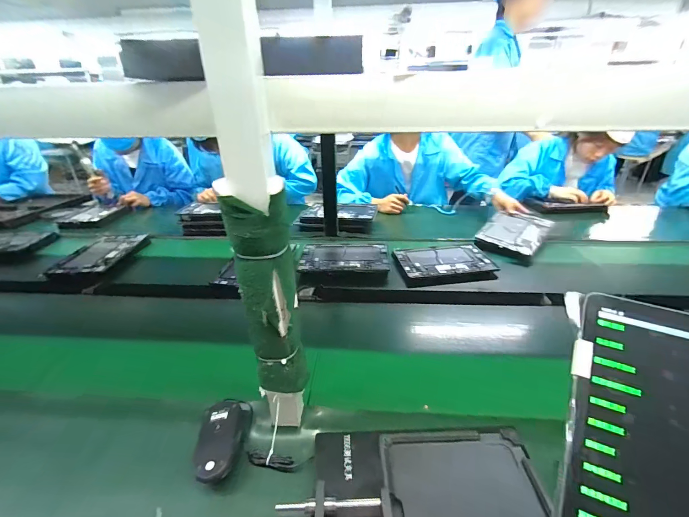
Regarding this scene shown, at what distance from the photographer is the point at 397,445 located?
0.434m

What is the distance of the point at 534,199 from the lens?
1352mm

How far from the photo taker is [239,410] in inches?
19.04

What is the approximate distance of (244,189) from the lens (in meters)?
0.315

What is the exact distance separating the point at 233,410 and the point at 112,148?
1580 mm

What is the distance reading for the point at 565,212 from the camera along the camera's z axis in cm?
133.6

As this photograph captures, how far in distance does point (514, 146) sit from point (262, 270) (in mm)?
2127

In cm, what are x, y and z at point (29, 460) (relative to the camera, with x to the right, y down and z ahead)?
(-41.8, 26.8, 42.6)

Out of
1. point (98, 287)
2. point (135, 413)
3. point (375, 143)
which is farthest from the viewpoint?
point (375, 143)

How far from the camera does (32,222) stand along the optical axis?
1.250 meters

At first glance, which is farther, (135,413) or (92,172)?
(92,172)

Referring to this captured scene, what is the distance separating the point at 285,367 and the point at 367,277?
47.8 cm

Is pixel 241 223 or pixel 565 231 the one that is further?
pixel 565 231

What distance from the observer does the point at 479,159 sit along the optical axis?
6.130 ft

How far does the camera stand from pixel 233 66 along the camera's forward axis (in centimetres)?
27.6

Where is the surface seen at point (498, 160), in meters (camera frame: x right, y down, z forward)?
(0.890, -0.567, 1.851)

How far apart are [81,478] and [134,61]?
509 mm

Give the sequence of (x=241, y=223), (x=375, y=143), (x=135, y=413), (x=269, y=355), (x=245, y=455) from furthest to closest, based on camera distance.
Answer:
(x=375, y=143), (x=135, y=413), (x=245, y=455), (x=269, y=355), (x=241, y=223)

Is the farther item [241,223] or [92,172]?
[92,172]

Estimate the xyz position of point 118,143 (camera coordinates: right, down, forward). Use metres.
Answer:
(-1.089, -0.553, 1.544)

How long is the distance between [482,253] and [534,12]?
1.586 meters

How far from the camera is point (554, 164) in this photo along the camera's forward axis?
4.664 ft

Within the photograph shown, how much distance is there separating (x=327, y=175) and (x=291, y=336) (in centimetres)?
68.3
